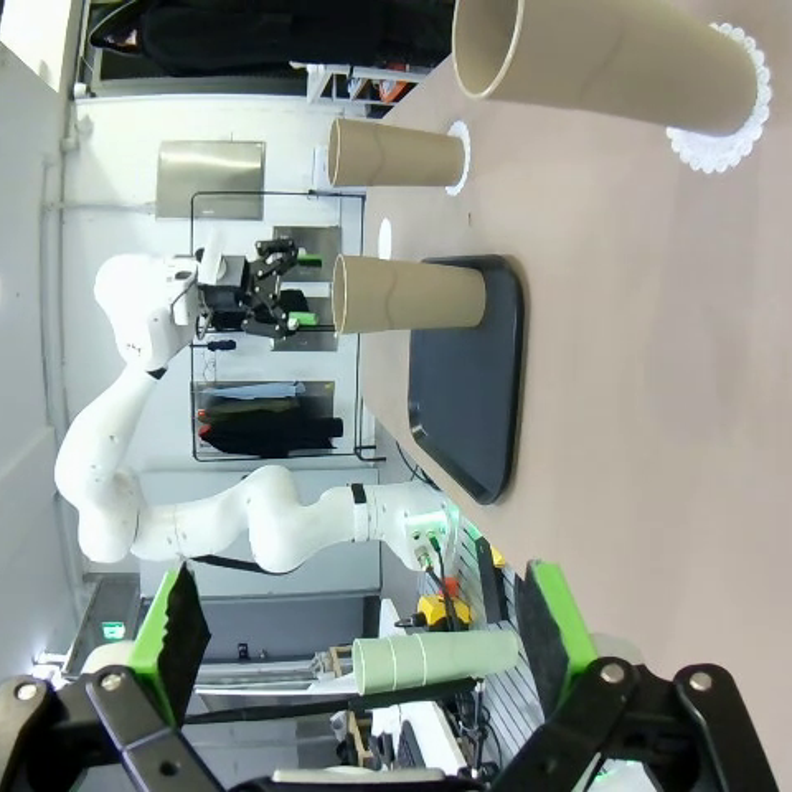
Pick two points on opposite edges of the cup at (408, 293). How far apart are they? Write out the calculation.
Physical size ≈ 7.2 cm
Edge pixels: (408, 261), (408, 329)
Size in the image = 329 - 261 = 68 px
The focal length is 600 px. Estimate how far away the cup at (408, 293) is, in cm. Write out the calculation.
Depth = focal length * physical size / size in the image = 600 * 7.2 / 68 = 63.5 cm
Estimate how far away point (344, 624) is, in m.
5.26
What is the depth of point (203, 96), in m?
3.92
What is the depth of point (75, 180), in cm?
381.9
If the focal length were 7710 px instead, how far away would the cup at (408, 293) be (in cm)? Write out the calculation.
Depth = focal length * physical size / size in the image = 7710 * 7.2 / 68 = 816.4 cm
